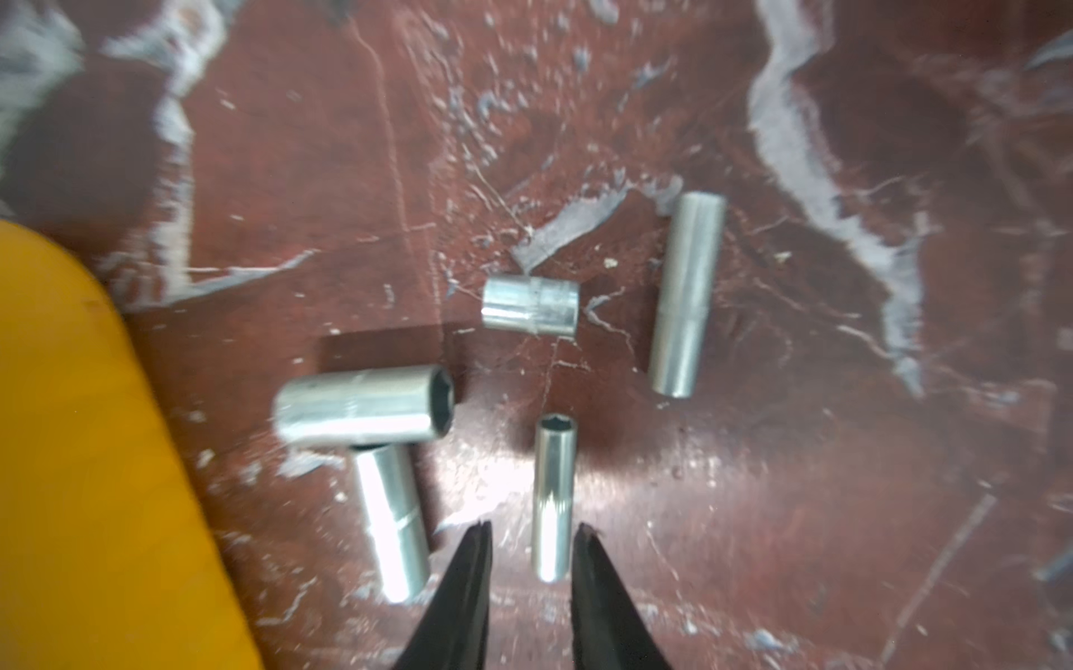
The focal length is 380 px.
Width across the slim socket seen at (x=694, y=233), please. Roughly 1.2 centimeters.
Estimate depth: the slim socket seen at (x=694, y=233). I'd estimate 8.9 centimeters.
